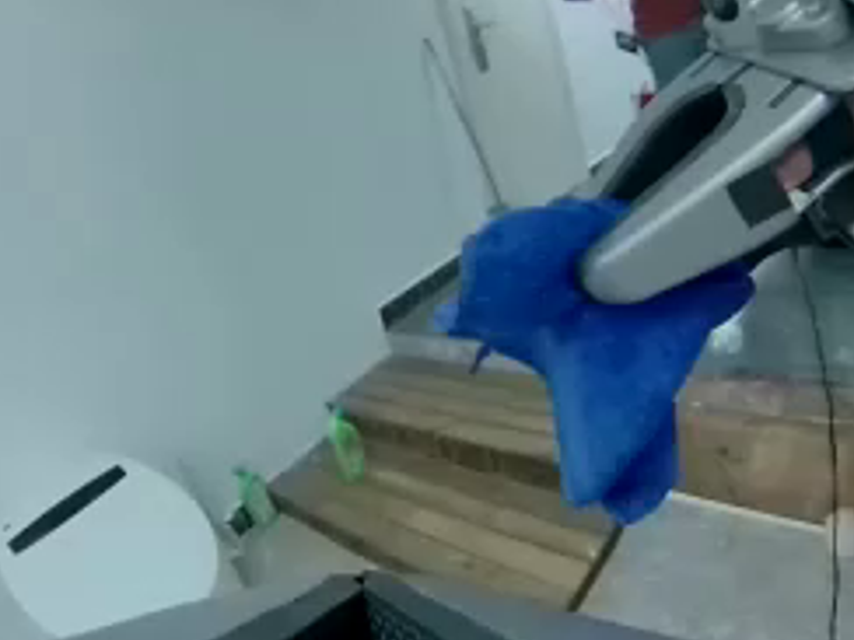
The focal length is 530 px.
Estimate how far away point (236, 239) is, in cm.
158.5
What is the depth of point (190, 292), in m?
1.49
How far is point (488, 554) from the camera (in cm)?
114.5
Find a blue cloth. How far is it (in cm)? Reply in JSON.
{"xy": [593, 337], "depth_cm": 19.3}
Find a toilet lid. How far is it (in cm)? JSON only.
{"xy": [110, 547], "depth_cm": 94.9}
